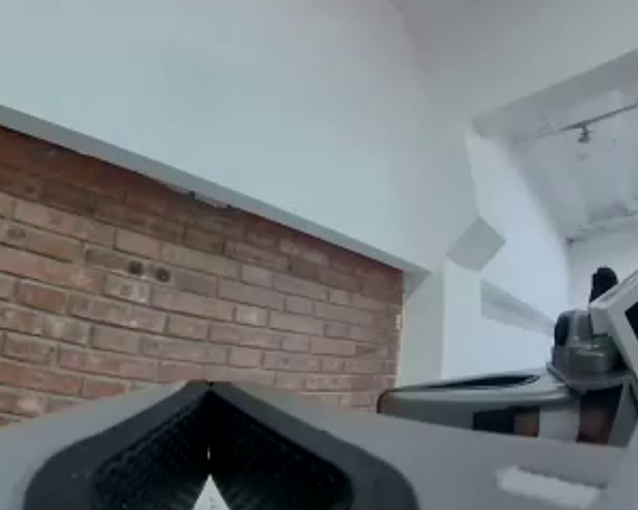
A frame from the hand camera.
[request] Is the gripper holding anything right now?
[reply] Nothing that can be seen
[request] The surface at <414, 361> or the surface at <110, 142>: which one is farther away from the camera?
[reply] the surface at <414, 361>
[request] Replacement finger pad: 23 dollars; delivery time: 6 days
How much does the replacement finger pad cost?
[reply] 23 dollars
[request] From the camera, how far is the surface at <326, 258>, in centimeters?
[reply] 112.6 centimetres
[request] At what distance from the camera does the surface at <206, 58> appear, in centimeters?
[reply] 70.8 centimetres
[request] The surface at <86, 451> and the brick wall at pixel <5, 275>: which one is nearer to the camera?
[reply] the surface at <86, 451>
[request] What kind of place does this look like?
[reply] It looks like an indoor room with white walls and an exposed brick section.
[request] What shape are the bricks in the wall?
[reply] Rectangular
